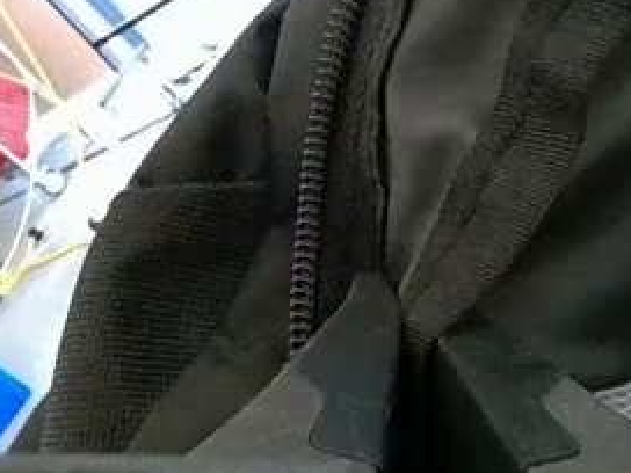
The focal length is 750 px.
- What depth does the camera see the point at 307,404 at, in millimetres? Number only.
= 67
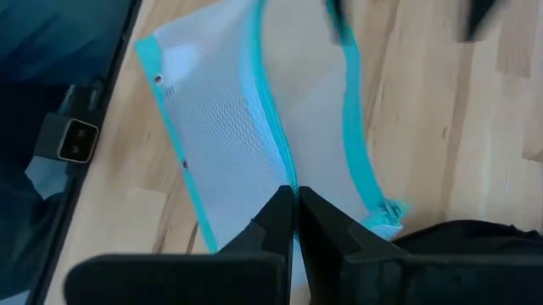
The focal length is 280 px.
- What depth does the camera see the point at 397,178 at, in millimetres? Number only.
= 314
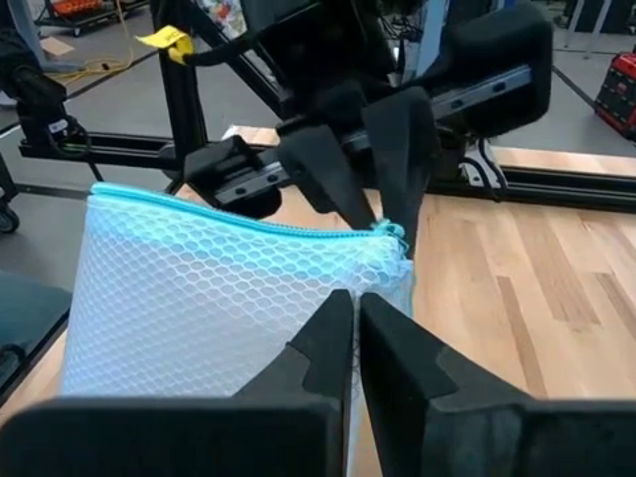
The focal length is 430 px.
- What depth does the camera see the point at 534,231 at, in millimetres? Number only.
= 524
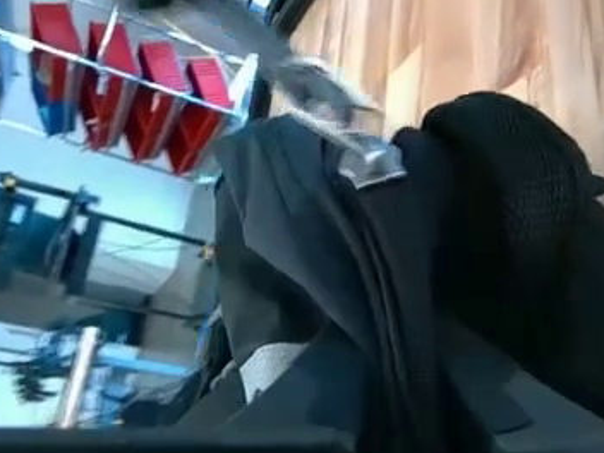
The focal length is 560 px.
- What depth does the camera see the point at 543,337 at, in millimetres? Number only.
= 112
